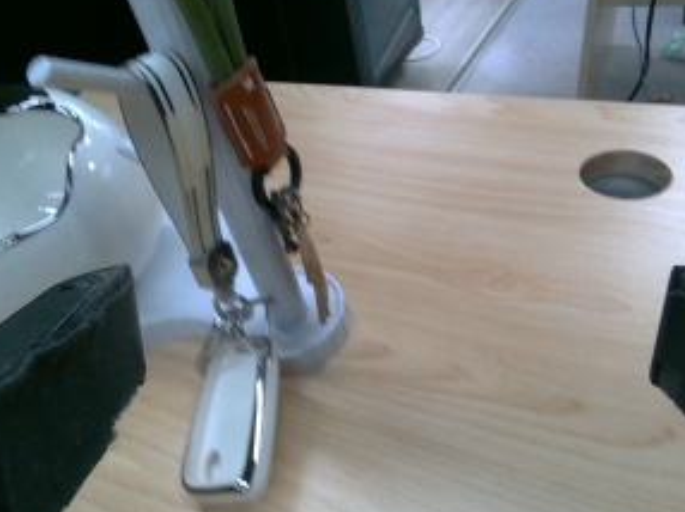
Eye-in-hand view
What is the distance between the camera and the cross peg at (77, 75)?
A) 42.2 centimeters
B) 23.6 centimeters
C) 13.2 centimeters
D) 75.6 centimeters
C) 13.2 centimeters
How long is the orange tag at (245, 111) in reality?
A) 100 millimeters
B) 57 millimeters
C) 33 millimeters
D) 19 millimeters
C) 33 millimeters
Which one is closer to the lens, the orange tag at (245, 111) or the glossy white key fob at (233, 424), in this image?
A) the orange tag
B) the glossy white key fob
A) the orange tag
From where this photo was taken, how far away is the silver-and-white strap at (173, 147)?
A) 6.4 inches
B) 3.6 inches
A) 6.4 inches
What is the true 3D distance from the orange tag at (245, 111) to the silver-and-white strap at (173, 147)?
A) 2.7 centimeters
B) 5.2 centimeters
A) 2.7 centimeters
